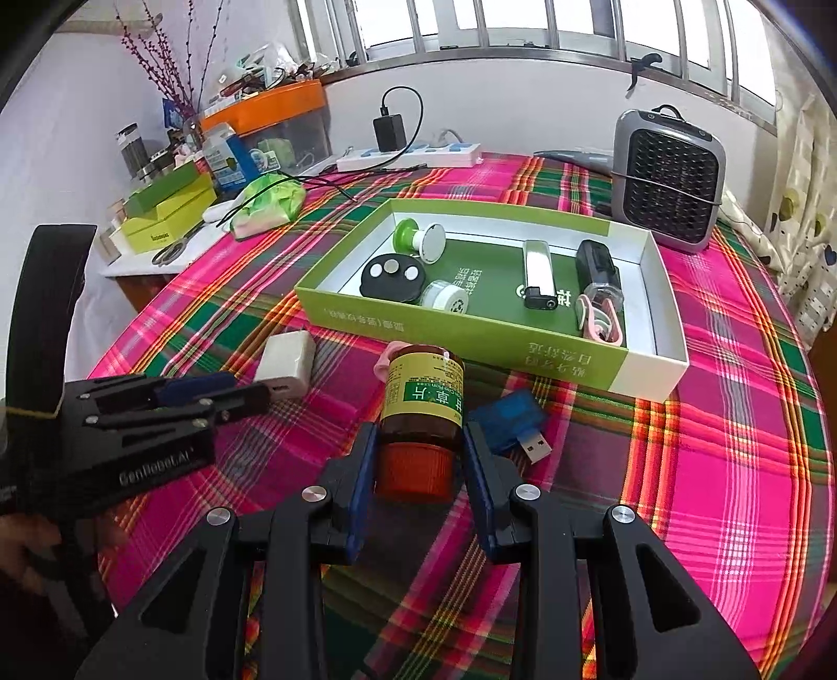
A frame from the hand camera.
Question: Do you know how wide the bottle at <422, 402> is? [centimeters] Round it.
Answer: 3 cm

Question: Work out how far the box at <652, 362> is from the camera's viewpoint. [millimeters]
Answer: I'd estimate 125 mm.

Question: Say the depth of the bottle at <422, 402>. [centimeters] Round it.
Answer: About 11 cm from the camera.

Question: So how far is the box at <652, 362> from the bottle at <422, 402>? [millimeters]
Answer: My estimate is 113 mm.

